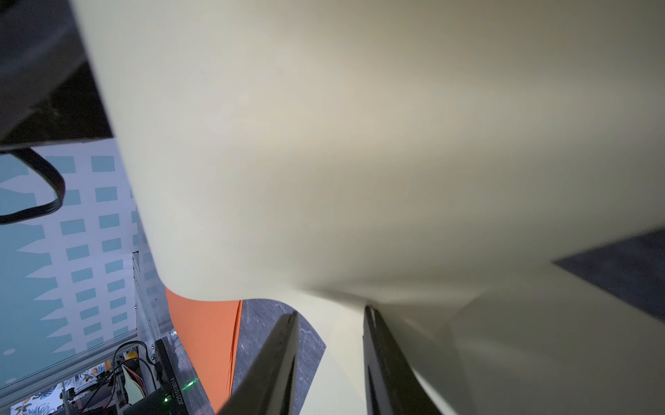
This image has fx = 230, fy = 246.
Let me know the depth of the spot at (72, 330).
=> Around 21 in.
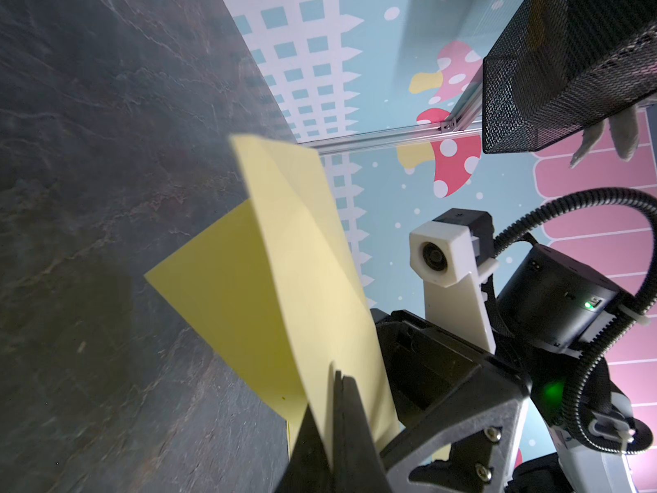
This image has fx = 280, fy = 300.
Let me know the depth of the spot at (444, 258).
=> Around 6 in.
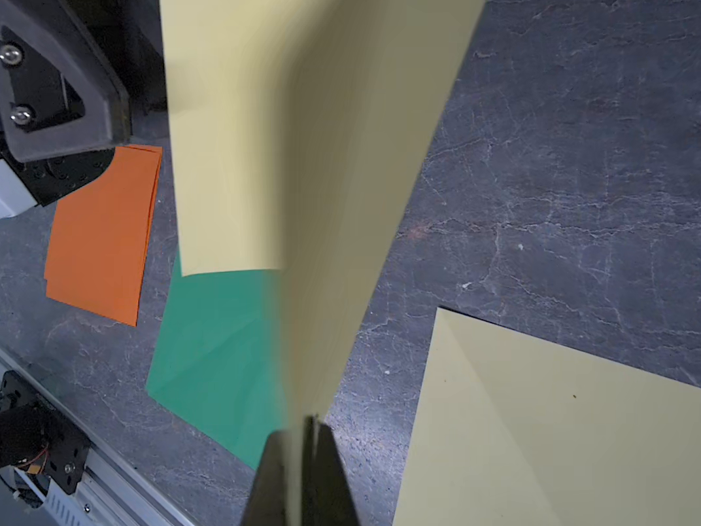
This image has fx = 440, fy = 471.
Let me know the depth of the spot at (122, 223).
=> Around 20 in.
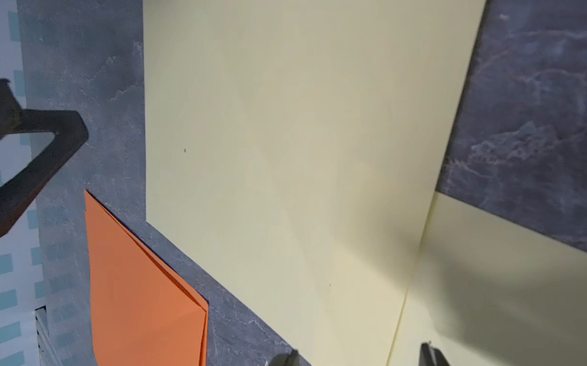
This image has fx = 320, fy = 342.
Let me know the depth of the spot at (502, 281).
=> Around 3 in.
